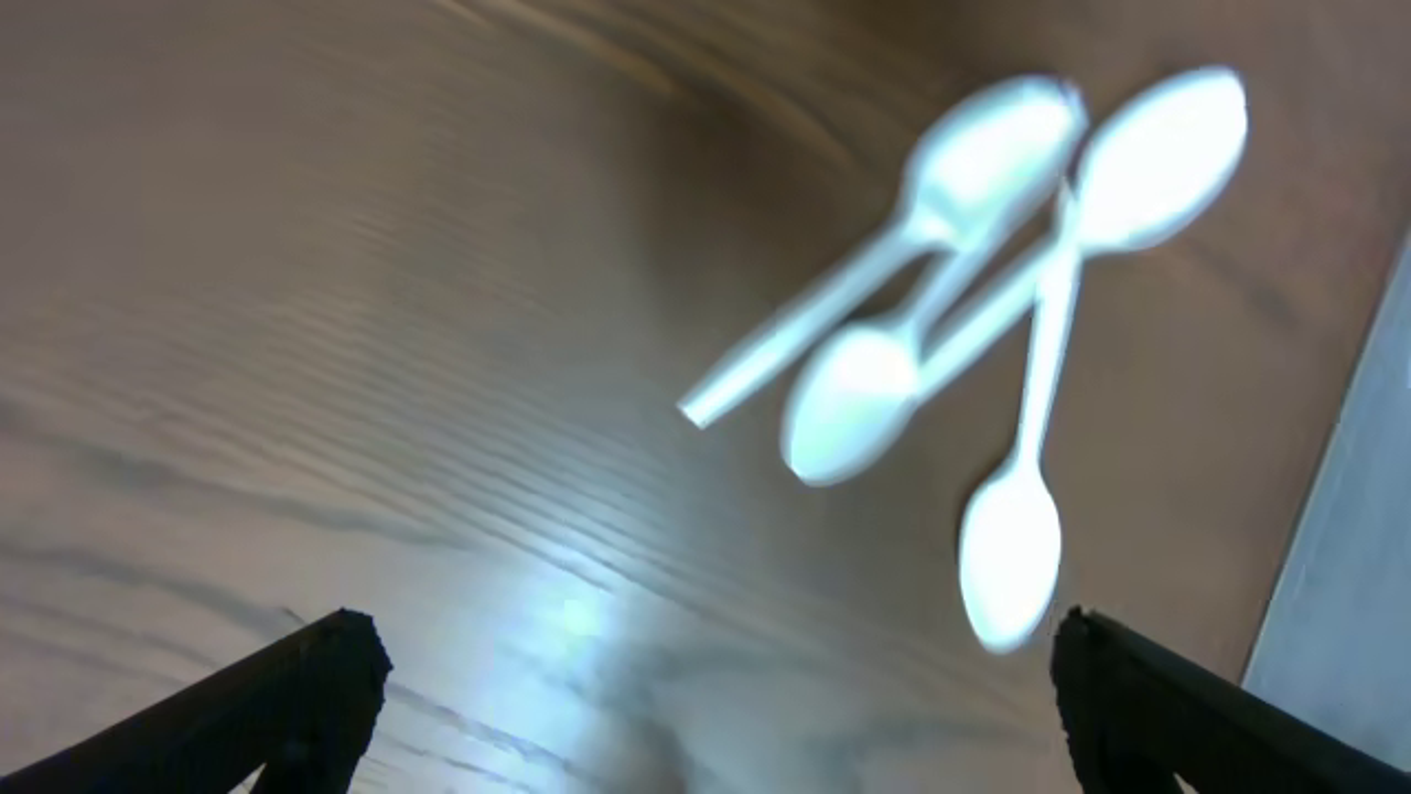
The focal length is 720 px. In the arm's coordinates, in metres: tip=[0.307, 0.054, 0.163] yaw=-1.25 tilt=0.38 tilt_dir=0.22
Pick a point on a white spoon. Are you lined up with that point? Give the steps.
White spoon: pixel (993, 153)
Spot straight below the gripper: (688, 452)
Gap right in the image ≈ 0.108 m
Gap up in the image ≈ 0.110 m
Image right, in the arm's axes = (cos(yaw), sin(yaw)) = (cos(-1.25), sin(-1.25)) = (0.315, -0.949)
Image up, in the arm's axes = (-sin(yaw), cos(yaw)) = (0.949, 0.315)
Move = gap right * image right + gap up * image up = 0.108 * (0.315, -0.949) + 0.110 * (0.949, 0.315) = (0.138, -0.068) m
Goal = tip + move = (0.307, 0.054) + (0.138, -0.068) = (0.445, -0.014) m
Distance to move = sqrt(0.138^2 + (-0.068)^2) = 0.154 m
Lined up (within 0.02 m)? 0.154 >= 0.02, so no
